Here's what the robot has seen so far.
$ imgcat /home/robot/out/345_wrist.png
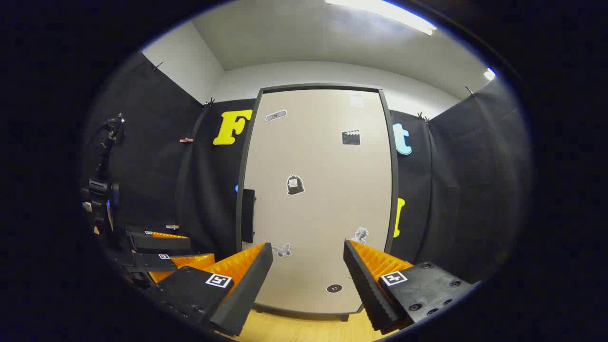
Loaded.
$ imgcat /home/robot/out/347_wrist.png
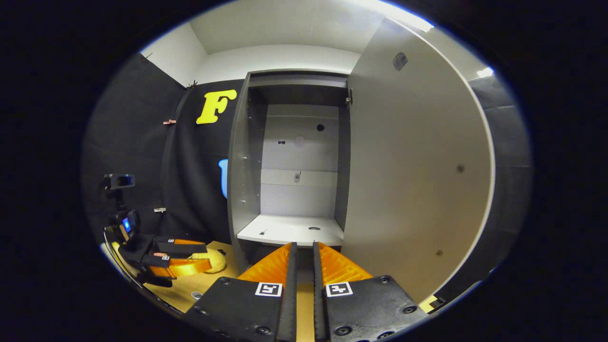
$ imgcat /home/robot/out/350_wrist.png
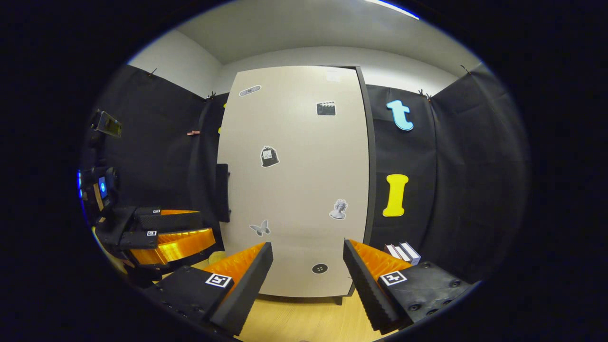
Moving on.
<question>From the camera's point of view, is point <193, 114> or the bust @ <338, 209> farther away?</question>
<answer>Point <193, 114></answer>
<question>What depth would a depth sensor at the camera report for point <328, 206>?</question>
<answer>33.9 centimeters</answer>
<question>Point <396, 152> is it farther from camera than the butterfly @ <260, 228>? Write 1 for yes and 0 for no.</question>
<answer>1</answer>
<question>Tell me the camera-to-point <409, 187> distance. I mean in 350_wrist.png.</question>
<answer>84.6 centimeters</answer>
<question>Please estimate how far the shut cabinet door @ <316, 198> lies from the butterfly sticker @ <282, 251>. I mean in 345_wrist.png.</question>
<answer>17.1 centimeters</answer>
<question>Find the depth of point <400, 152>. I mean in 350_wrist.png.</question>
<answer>86.4 centimeters</answer>
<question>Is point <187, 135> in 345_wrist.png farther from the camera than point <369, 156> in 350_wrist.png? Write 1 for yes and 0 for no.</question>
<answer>1</answer>
